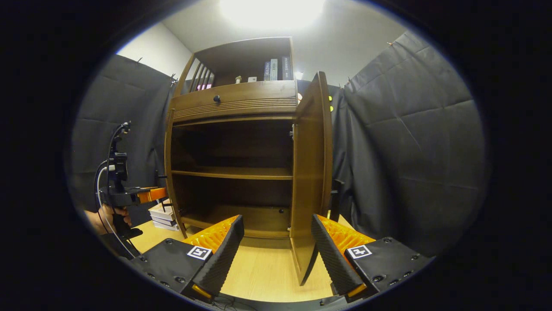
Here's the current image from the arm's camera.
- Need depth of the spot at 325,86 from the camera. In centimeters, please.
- 15.8 centimeters
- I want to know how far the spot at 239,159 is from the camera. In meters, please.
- 0.830 meters
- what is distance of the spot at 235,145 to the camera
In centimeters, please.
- 82.3 centimeters
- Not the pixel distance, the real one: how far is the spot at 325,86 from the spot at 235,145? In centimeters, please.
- 73.7 centimeters
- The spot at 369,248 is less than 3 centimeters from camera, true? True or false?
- False
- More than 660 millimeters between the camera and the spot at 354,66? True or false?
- True
